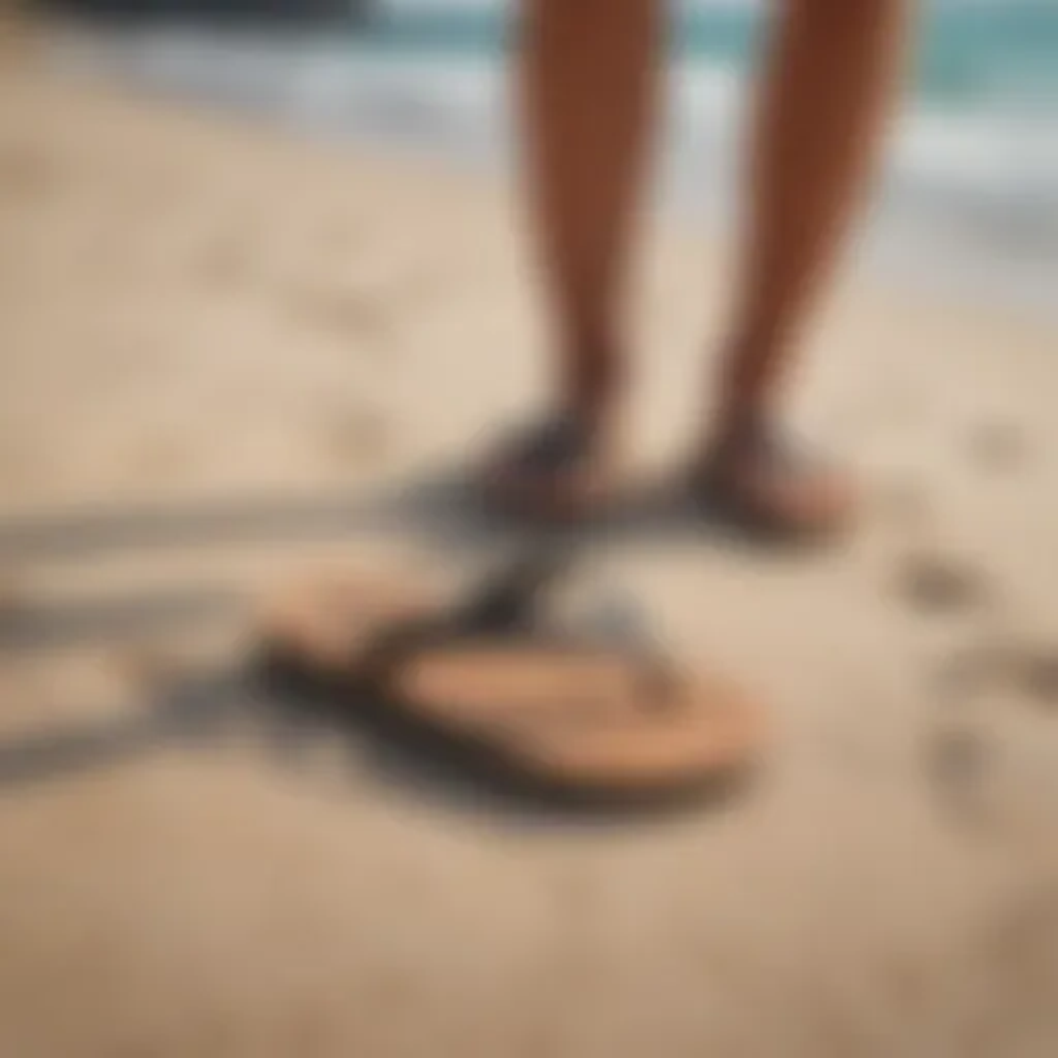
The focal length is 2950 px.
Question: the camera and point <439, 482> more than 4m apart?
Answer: No.

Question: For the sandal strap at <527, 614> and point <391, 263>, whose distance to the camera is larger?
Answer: point <391, 263>

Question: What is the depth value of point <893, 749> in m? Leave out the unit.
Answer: 1.46

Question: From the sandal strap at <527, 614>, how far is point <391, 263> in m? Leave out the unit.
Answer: 0.60

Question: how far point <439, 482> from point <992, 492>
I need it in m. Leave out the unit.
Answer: 0.32

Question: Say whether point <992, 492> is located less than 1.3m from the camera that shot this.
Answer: No.

